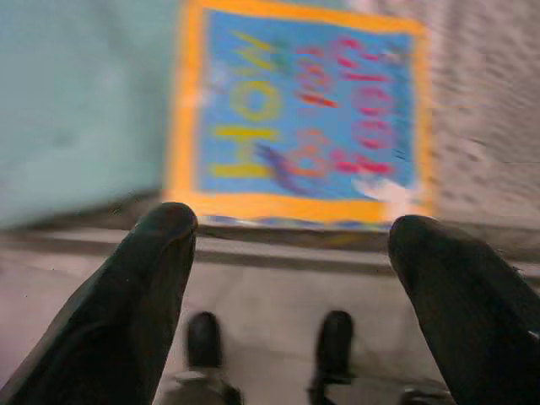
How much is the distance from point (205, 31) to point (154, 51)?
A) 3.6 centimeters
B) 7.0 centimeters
A) 3.6 centimeters

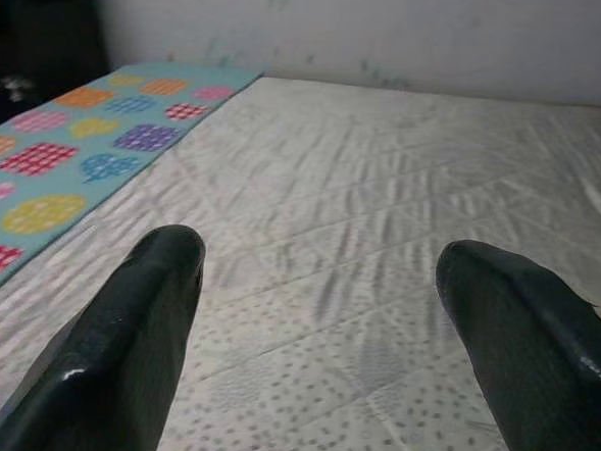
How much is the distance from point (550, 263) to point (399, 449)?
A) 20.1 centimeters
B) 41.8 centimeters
B) 41.8 centimeters

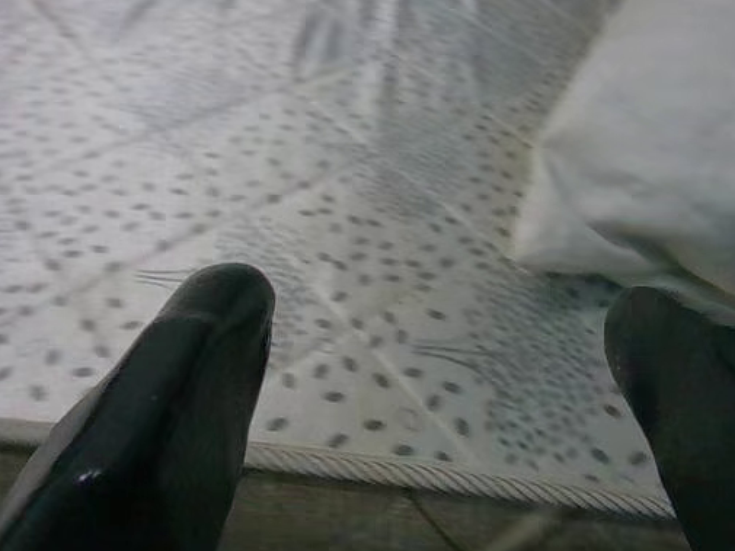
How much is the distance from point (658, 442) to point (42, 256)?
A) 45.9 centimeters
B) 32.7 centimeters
B) 32.7 centimeters

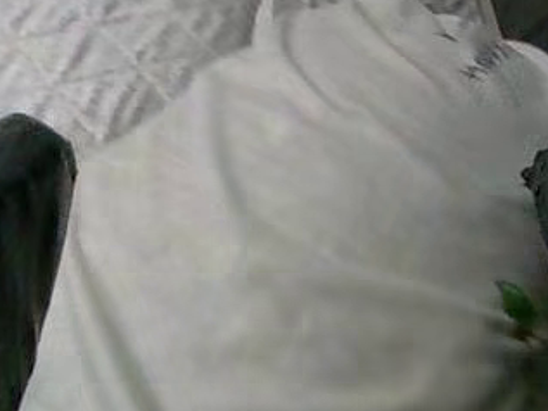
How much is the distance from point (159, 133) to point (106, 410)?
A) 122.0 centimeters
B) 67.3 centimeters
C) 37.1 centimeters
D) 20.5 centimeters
D) 20.5 centimeters

